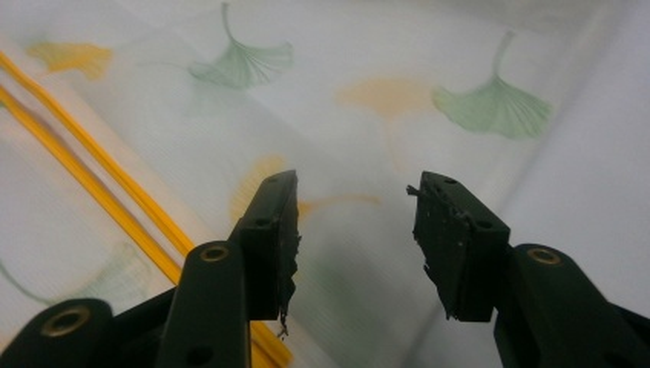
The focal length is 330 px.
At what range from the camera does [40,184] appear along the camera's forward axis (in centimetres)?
15.3

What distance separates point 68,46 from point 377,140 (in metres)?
0.19

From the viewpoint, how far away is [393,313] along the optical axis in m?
0.13

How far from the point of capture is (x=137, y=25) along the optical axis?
0.20 metres

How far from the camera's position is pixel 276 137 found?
168mm

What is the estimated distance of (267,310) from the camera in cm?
7.9

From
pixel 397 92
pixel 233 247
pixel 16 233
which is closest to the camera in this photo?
pixel 233 247

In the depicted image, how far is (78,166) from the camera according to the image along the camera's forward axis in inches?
6.22

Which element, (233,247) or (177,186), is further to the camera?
(177,186)

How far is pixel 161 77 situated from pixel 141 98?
1.7cm

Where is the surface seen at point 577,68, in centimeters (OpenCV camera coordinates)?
(15.3, -7.0, 19.9)

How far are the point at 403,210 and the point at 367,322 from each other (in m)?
0.05

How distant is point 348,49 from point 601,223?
6.19 inches

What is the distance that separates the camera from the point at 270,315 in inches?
3.13

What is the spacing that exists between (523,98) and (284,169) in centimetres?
13.9

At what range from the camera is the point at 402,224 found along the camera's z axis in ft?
0.49

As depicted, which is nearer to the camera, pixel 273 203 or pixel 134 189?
pixel 273 203

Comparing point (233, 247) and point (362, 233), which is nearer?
point (233, 247)

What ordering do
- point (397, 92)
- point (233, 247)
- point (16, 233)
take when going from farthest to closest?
1. point (397, 92)
2. point (16, 233)
3. point (233, 247)

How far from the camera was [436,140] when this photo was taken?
16.9 centimetres

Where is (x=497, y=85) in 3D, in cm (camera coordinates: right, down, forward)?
(10.0, -5.7, 18.9)

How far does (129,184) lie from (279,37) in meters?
0.12

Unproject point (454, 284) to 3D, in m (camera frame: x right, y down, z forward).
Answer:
(0.031, 0.024, 0.080)
